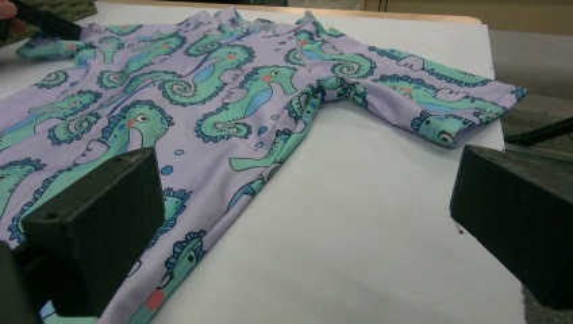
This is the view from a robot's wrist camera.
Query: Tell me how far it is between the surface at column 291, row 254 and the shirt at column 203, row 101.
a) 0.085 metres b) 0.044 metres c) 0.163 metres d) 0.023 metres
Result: c
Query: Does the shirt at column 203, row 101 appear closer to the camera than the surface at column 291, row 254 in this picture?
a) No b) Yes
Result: a
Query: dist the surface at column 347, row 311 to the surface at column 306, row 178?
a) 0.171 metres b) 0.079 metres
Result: b
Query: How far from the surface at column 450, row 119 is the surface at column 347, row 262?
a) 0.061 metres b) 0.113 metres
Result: b
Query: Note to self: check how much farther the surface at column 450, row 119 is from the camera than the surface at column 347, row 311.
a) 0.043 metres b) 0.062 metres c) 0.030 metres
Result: b
